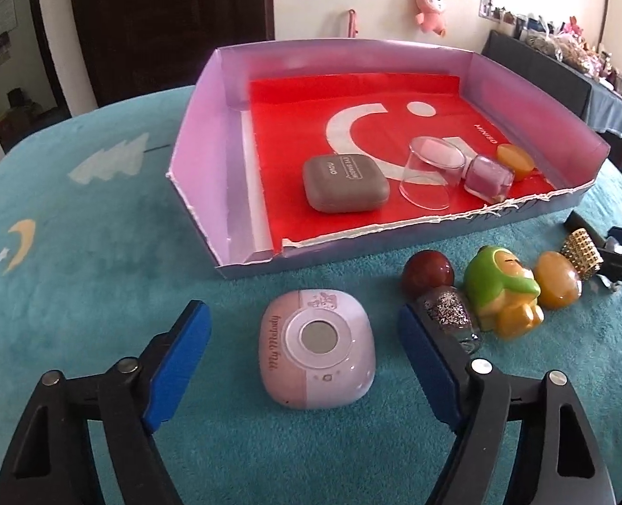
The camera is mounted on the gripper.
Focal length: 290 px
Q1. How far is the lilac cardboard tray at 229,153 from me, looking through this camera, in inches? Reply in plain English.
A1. The lilac cardboard tray at 229,153 is at a depth of 8.4 inches.

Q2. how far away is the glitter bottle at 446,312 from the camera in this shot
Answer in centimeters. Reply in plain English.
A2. The glitter bottle at 446,312 appears at a camera distance of 10.8 centimeters.

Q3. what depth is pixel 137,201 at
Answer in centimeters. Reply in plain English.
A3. Pixel 137,201 sits 18.2 centimeters from the camera.

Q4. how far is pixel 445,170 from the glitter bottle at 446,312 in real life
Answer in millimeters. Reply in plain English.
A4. The straight-line distance between the glitter bottle at 446,312 and pixel 445,170 is 86 millimeters.

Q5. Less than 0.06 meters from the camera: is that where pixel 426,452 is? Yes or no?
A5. No

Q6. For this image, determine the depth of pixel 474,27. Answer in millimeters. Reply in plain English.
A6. The z-distance from the camera to pixel 474,27 is 937 millimeters.

